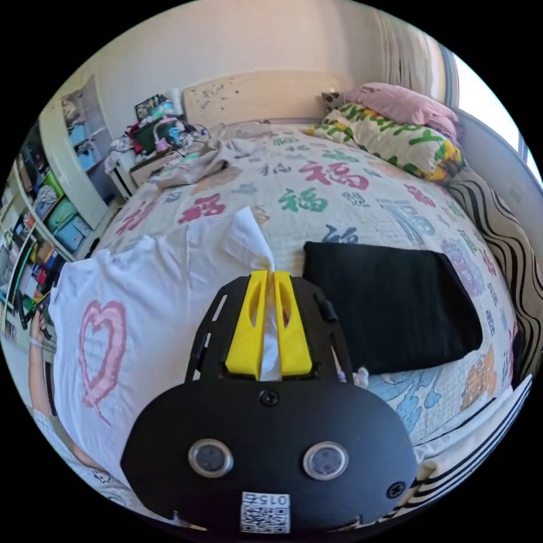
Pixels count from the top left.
Prompt: Quick one: depth of pixel x=231, y=338? Answer in a sentence.
Response: That's 2.8 inches.

Prompt: Camera-to-pixel x=235, y=405 range? Tell me briefly.
Response: Roughly 1.6 inches.

Prompt: Between pixel x=319, y=169 and pixel x=353, y=145, which is at greater depth? Answer in a sentence.
Response: The farther one is pixel x=353, y=145.

Prompt: Estimate depth: pixel x=320, y=159. Tell me briefly.
Response: Somewhere near 21.1 inches.

Prompt: Estimate the true distance between pixel x=353, y=145 and pixel x=231, y=338. Answer in a sentence.
Response: That's roughly 44.9 inches.

Prompt: Checking: how far is pixel x=318, y=257 from my camera right now? Answer in a sentence.
Response: It's 9.5 inches away.

Prompt: Report the depth value at pixel x=196, y=167. Tell me briefly.
Response: 19.3 inches.

